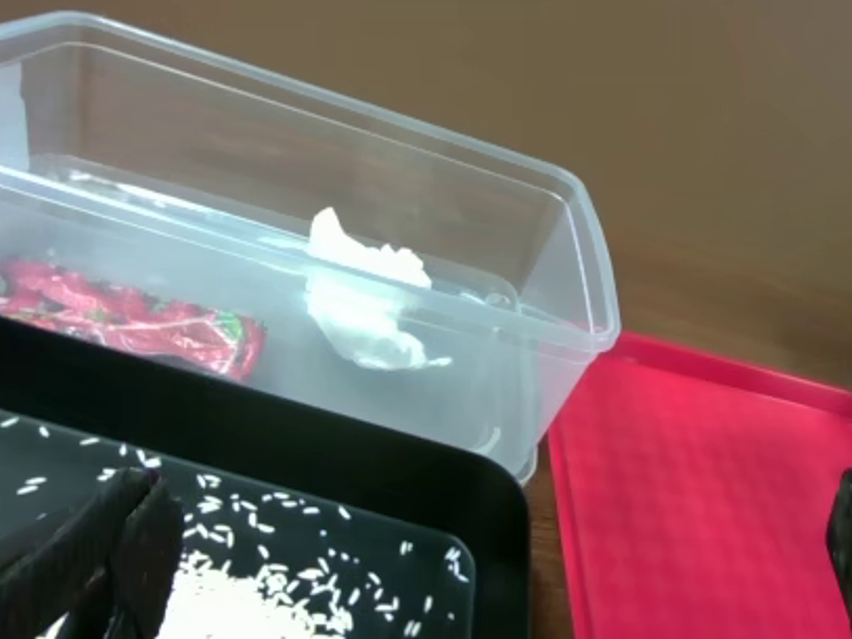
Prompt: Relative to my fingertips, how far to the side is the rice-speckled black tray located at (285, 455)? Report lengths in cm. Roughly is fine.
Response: 9 cm to the left, approximately.

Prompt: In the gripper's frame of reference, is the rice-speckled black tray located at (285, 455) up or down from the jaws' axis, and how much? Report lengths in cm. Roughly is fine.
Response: It's 12 cm down.

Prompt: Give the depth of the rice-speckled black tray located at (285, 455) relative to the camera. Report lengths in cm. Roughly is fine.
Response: Depth: 28 cm.

